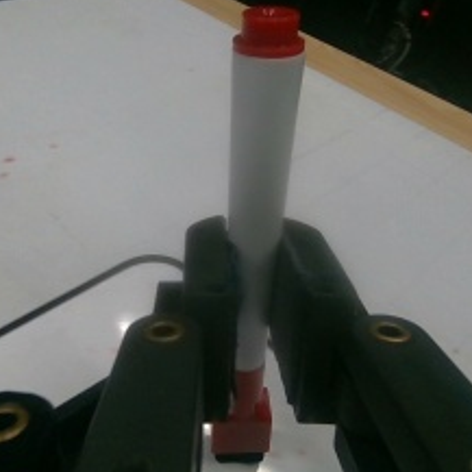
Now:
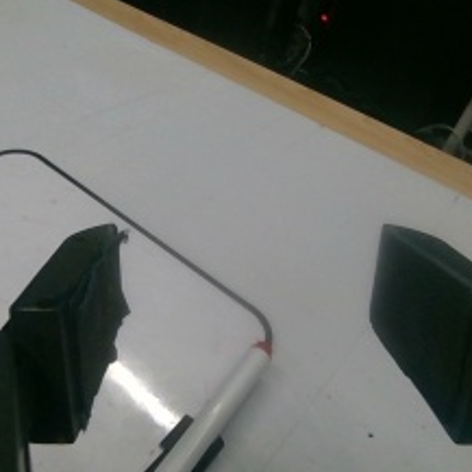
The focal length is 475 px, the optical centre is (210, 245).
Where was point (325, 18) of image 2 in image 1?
[425, 13]
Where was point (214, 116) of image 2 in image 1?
[412, 185]
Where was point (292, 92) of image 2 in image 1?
out of view
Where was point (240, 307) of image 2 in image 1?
out of view
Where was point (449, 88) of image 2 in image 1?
out of view
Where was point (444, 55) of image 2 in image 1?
out of view
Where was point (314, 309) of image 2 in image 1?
out of view
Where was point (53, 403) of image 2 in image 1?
on the gripper
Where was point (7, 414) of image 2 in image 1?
on the gripper
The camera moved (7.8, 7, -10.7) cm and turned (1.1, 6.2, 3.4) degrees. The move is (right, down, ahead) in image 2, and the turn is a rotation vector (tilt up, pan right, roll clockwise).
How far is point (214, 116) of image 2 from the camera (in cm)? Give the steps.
Match in image 1: (412, 185)
Lens distortion: small
Corrected for the turn = (412, 185) rotated by (-1.1, -6.2, -3.4) degrees = (350, 186)
Parallax in x = 350 - 214 = 136 px
Pixels from centre = 350 - 210 = 140 px
Depth = (focal length * move right - pixels from centre * move ahead) / parallax = (475 * 7.8 - 140 * (-10.7)) / 136 = (3705 - (-1498)) / 136 = 5203 / 136 = 38.3 cm
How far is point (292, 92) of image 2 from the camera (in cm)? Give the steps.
Match in image 1: out of view, so can't triangulate
Depth by eye ~ 48.2 cm
